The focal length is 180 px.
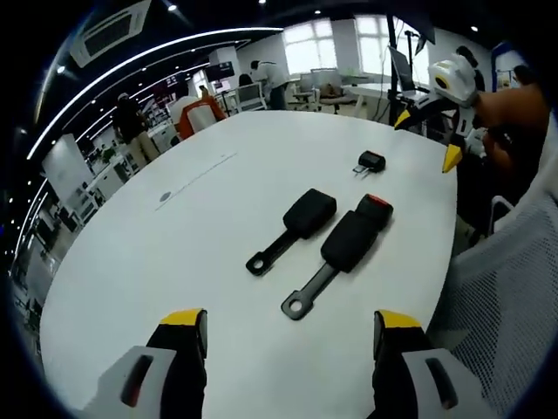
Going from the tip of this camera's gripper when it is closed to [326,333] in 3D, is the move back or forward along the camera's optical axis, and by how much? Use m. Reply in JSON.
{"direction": "forward", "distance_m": 0.051}

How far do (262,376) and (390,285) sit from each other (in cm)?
17.7

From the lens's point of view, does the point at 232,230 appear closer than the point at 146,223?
Yes

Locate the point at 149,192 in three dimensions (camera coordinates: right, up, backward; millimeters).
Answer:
(-426, 94, -455)

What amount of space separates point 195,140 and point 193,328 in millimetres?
867

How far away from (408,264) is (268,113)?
88.3 centimetres

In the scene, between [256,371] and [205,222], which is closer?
[256,371]

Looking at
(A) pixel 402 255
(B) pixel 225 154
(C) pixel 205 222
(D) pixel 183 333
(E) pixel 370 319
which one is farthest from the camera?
(B) pixel 225 154

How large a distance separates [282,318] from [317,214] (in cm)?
14.7

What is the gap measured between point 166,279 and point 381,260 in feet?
1.02

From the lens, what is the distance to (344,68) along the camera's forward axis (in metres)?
2.78

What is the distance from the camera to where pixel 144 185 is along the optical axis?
1.669 ft

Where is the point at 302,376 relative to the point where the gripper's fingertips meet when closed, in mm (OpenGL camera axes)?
(13, -94, -21)

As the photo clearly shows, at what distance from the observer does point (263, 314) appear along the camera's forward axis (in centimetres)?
19.0

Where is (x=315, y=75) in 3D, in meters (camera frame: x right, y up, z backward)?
(0.509, 2.608, -2.486)

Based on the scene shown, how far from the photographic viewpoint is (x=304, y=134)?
0.52 m

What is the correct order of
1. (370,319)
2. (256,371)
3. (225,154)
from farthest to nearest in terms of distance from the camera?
(225,154) → (370,319) → (256,371)

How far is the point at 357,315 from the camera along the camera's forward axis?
0.17 metres

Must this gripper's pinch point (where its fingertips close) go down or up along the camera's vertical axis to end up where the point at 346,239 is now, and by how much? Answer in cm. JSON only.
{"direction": "up", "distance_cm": 3.8}

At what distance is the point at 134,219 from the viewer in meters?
0.36

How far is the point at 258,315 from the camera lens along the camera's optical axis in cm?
19.0

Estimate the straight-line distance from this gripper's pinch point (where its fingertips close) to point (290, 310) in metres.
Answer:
0.08

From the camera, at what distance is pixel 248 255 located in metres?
0.25

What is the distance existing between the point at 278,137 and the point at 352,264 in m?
0.47

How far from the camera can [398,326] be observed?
0.254 ft

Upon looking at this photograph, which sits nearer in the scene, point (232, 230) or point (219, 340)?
point (219, 340)

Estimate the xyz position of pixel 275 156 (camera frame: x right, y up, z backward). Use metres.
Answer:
(-0.026, 0.164, -0.440)
